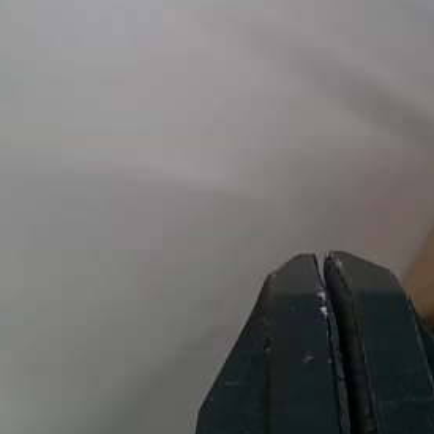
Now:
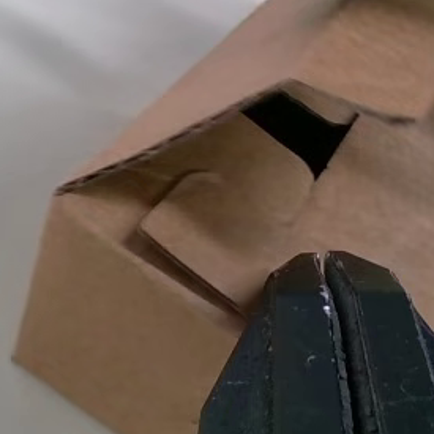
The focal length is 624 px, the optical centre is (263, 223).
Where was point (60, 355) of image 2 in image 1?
hidden
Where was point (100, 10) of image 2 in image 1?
out of view
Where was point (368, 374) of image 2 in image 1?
on the gripper
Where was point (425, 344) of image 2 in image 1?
on the gripper
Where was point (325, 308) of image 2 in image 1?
on the gripper
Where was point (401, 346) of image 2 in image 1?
on the gripper
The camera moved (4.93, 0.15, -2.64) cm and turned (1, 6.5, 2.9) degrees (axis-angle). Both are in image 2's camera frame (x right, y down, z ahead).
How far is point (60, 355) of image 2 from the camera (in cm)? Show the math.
Match in image 1: hidden, so can't triangulate
Depth: about 12.2 cm
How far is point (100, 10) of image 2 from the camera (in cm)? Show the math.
Match in image 1: out of view, so can't triangulate
Depth: about 23.1 cm
